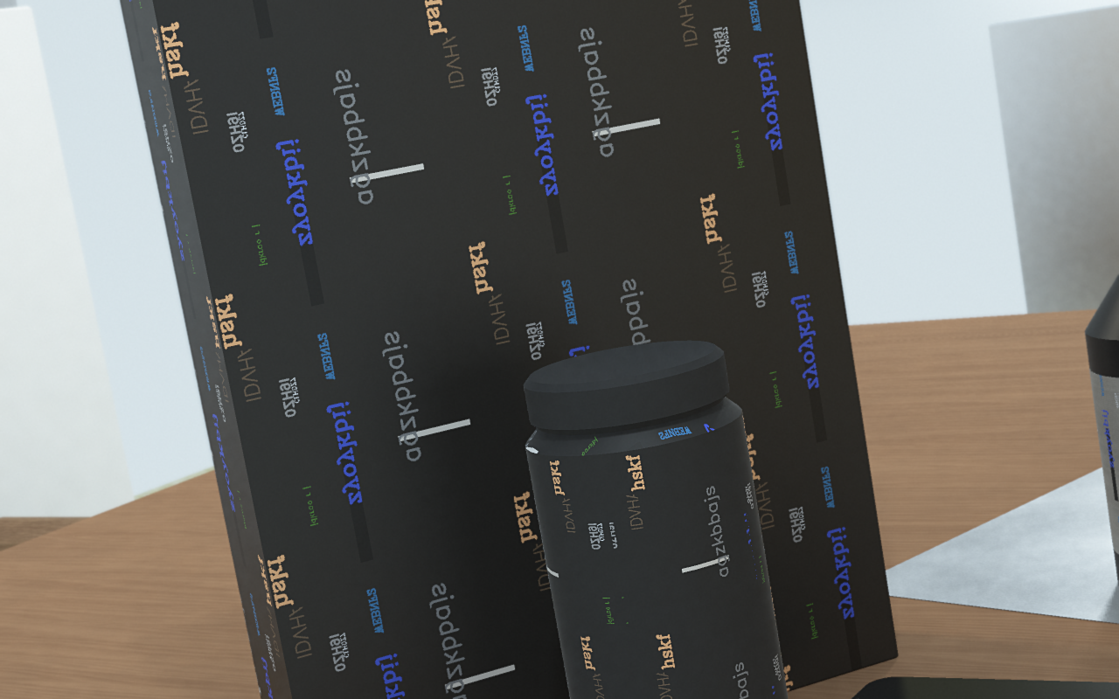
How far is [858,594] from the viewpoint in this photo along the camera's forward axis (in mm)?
701

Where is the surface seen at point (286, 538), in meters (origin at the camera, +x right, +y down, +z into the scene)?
(-0.086, 0.060, 0.621)

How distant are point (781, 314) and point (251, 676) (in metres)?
0.29

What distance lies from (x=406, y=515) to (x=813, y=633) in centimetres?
15.8

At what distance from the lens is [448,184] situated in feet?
2.07

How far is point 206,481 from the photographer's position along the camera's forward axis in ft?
4.17

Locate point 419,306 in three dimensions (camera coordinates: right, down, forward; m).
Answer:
(-0.045, -0.014, 0.631)

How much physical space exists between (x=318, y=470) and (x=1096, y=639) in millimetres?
282

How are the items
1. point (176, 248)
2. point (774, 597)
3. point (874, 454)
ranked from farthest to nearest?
point (874, 454), point (774, 597), point (176, 248)

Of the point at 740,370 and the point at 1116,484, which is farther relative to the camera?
the point at 1116,484

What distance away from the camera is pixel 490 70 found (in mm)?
634

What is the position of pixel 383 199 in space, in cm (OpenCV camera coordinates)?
(-5.6, -4.8, 62.4)

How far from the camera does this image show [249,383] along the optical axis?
61.3 centimetres

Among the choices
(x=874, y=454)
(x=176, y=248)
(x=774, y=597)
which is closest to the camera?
(x=176, y=248)

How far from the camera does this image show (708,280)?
669mm

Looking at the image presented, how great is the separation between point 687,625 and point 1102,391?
237 millimetres

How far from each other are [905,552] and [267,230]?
35.3 centimetres

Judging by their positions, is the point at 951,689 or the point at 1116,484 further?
the point at 1116,484

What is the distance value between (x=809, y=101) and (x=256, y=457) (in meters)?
0.23

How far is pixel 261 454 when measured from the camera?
61.6 centimetres

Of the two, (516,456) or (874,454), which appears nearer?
(516,456)

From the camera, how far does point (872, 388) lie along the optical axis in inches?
47.27

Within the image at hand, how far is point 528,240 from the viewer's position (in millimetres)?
644
